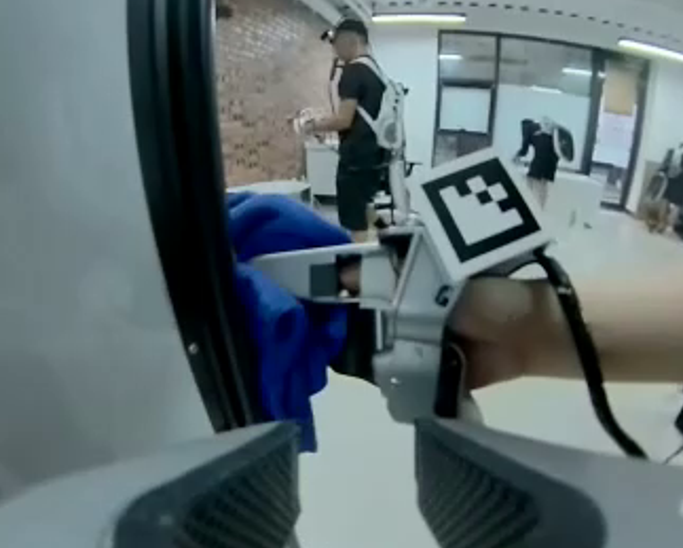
Query: Which is closer to where the photo was taken from, the spot at (x=314, y=163) or the spot at (x=626, y=202)? Answer in a sentence.
Result: The spot at (x=314, y=163) is closer to the camera.
Query: What's the depth of the spot at (x=510, y=326) in this frame? Answer in a sentence.
Result: The spot at (x=510, y=326) sits about 0.6 feet away.
Query: Depth of the spot at (x=442, y=138) from the viewer? Tell me briefly.
Result: Roughly 15.2 feet from the viewpoint.
Query: The spot at (x=442, y=138) from the spot at (x=242, y=92), distance? Tell me briefly.
Result: 11.3 feet
Query: Tell me how far into the scene the spot at (x=225, y=60) sits, measured from the camera. Answer in a sentence.
Result: It's about 6.3 feet away.
Query: Between the spot at (x=242, y=92) and the spot at (x=569, y=223), what's closest to the camera? Tell me briefly.
Result: Going with the spot at (x=242, y=92).
Query: distance the spot at (x=569, y=223) and the spot at (x=626, y=202)
Tell me briefly.
Result: Estimated: 7.1 feet.
